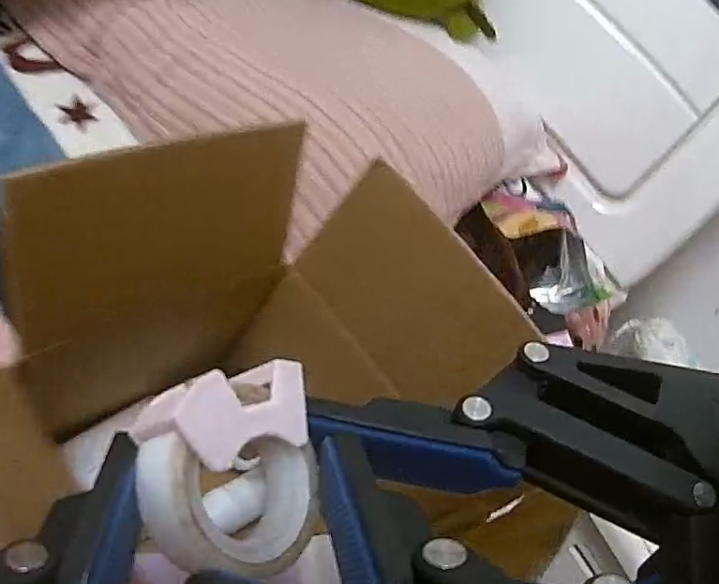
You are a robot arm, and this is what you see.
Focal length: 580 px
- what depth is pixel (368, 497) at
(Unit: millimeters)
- Roughly 95 mm.
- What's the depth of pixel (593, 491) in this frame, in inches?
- Roughly 4.7 in.
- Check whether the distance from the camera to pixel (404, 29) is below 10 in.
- No.
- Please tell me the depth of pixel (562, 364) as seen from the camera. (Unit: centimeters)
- Roughly 14.1 cm.
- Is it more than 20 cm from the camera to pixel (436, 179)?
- Yes.
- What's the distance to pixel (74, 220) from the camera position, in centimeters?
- Roughly 16.2 cm.
